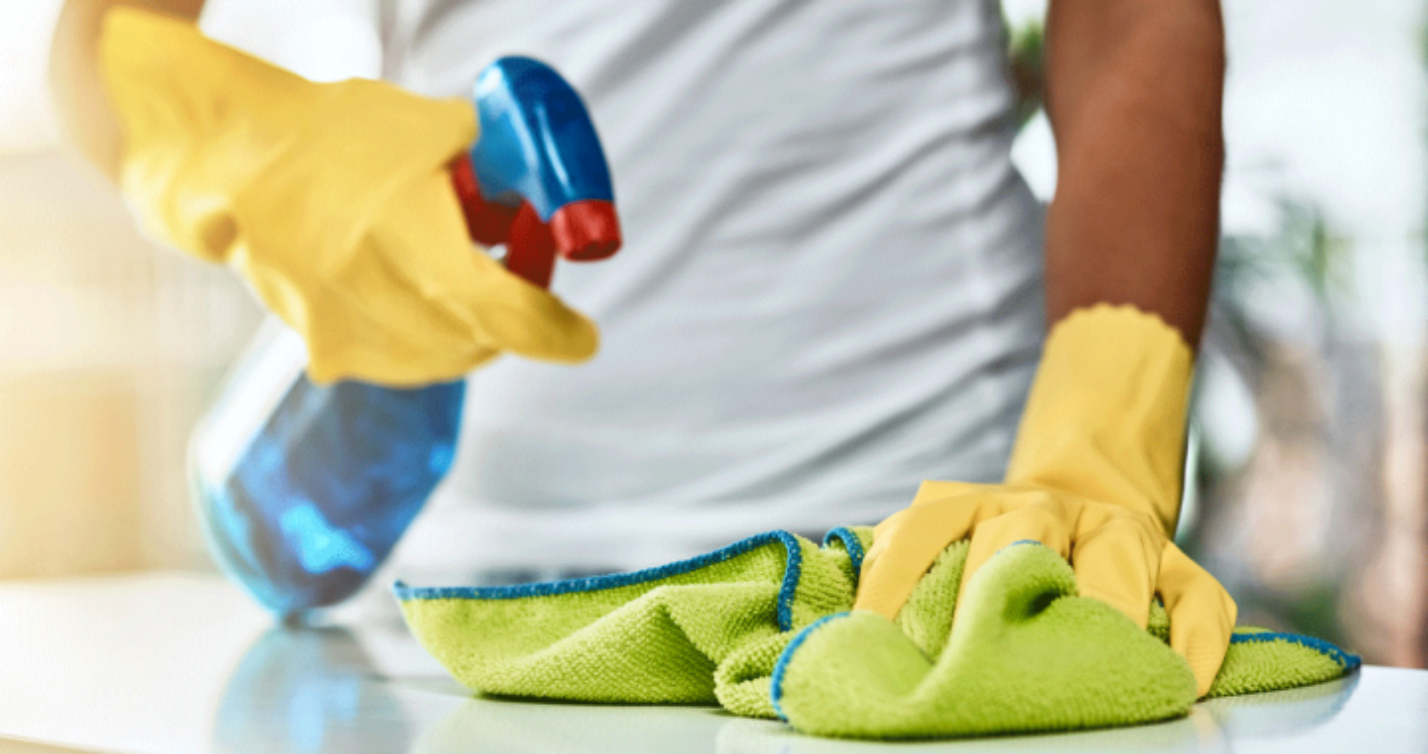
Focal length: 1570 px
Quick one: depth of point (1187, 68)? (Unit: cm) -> Roughly 77.5cm.
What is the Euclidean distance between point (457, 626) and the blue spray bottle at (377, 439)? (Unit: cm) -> Roughly 21.4cm.
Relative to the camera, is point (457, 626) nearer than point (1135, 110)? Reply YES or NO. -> YES.
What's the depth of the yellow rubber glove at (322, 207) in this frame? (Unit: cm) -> Roughly 70.2cm.
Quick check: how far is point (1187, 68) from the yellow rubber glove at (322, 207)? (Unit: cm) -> Roughly 42.1cm.
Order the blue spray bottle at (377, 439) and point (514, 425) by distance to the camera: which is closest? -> The blue spray bottle at (377, 439).
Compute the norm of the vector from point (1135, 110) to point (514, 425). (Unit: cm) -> Roughly 36.4cm.
